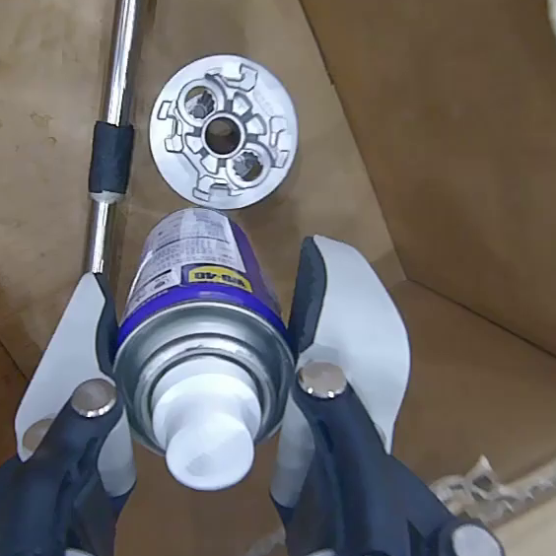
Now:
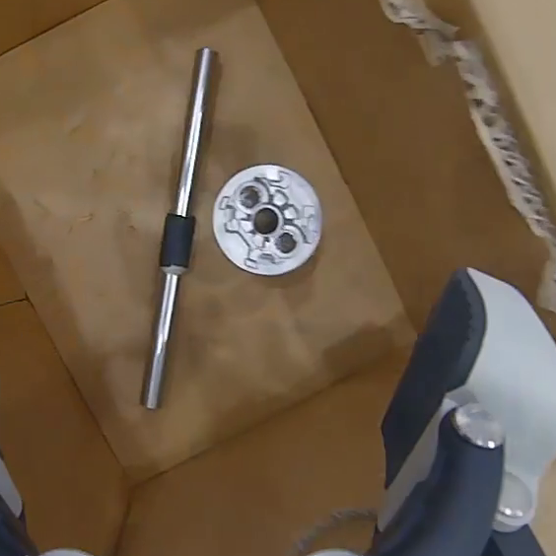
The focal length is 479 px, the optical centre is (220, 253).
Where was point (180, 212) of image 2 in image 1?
[113, 119]
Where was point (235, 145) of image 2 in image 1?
[184, 24]
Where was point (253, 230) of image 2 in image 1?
[204, 149]
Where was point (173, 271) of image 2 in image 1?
[105, 199]
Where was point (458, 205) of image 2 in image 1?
[486, 125]
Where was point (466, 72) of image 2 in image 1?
out of view
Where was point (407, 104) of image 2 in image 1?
out of view
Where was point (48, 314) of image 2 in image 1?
out of view
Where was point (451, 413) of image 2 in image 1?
on the gripper
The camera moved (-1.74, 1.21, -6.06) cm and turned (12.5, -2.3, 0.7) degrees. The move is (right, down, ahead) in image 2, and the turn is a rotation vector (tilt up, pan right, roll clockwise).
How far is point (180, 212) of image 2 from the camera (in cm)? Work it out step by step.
In image 1: (113, 119)
Lens distortion: small
Without the rotation = (113, 119) rotated by (-12.5, 2.3, -0.7) degrees = (136, 229)
Parallax in x = 136 - 180 = -44 px
Pixels from centre = 136 - 220 = -84 px
Depth = (focal length × move right - pixels from centre × move ahead) / parallax = (479 × (-1.74) - (-84) × (-6.06)) / (-44) = (-833.46 - 509.04) / (-44) = -1342.5 / (-44) = 30.5 cm
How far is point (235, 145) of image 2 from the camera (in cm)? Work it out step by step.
In image 1: (184, 24)
Lens distortion: too large to triangulate
Depth by eye ≈ 30.7 cm
